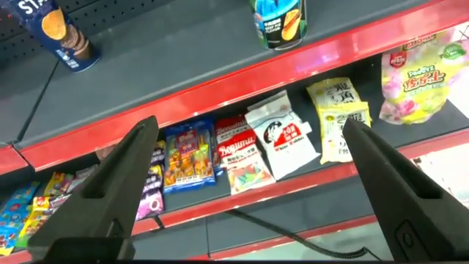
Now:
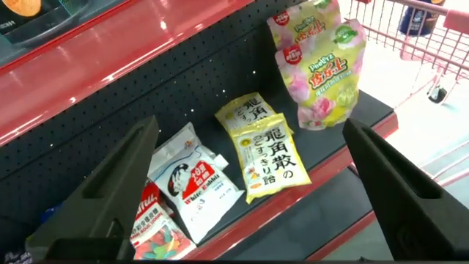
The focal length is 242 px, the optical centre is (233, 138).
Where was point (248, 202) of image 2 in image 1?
[321, 163]
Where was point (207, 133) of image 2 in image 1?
[296, 101]
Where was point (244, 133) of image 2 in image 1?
[330, 110]
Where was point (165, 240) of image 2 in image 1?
[255, 171]
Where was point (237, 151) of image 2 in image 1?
[320, 123]
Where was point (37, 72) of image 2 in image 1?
[280, 67]
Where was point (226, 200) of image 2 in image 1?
[305, 157]
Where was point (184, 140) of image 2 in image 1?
[280, 103]
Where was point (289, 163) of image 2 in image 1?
hidden
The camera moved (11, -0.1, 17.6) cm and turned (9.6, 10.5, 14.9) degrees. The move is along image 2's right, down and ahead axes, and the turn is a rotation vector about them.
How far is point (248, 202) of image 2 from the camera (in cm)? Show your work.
In image 1: (321, 163)
Lens distortion: small
Without the rotation = (321, 163) rotated by (-9.6, -10.5, -14.9) degrees = (284, 185)
Disparity in x = 284 - 248 = 36 px
Pixels from centre = 284 - 233 = 51 px
Depth = (focal length * move right - pixels from centre * move ahead) / disparity = (242 * 11 - 51 * 17.6) / 36 = (2662 - 897.6) / 36 = 1764.4 / 36 = 49.0 cm
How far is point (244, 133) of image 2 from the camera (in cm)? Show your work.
In image 1: (330, 110)
Lens distortion: small
Without the rotation = (330, 110) rotated by (-9.6, -10.5, -14.9) degrees = (277, 134)
Disparity in x = 277 - 244 = 33 px
Pixels from centre = 277 - 233 = 44 px
Depth = (focal length * move right - pixels from centre * move ahead) / disparity = (242 * 11 - 44 * 17.6) / 33 = (2662 - 774.4) / 33 = 1887.6 / 33 = 57.2 cm
